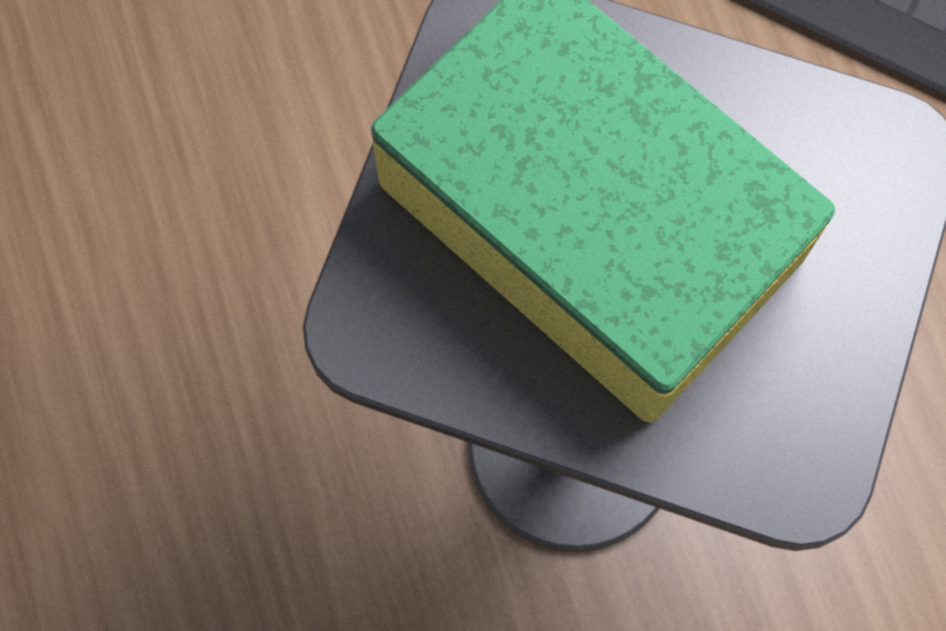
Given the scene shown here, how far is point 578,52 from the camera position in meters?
0.370

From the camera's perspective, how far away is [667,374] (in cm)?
34.6

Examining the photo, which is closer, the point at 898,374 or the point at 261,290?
the point at 898,374

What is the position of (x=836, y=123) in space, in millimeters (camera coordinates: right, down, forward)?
(99, -52, 404)

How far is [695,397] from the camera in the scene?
38.2 centimetres

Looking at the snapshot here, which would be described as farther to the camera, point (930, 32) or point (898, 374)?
point (930, 32)

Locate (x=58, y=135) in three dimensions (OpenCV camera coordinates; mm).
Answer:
(-193, -84, 692)

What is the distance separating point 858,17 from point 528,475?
26.8 centimetres

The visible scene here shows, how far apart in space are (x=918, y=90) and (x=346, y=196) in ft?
0.893

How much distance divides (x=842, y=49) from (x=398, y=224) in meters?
0.373

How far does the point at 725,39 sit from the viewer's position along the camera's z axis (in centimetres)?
41.2

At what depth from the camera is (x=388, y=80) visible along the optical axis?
700 mm

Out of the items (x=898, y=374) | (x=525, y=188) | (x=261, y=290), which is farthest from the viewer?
(x=261, y=290)

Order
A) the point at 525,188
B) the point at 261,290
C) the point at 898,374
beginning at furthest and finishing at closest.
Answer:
the point at 261,290 → the point at 898,374 → the point at 525,188

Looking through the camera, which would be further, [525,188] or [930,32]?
[930,32]

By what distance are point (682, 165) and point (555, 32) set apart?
4.7 centimetres

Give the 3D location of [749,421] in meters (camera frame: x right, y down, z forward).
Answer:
(0.071, 0.027, 0.380)

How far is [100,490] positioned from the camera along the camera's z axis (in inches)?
25.32

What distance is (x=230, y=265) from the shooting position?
0.673 metres

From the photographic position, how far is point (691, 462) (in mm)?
377

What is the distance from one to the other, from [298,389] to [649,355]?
33.2 cm

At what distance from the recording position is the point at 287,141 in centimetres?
69.1

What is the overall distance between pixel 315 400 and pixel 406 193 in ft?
0.939
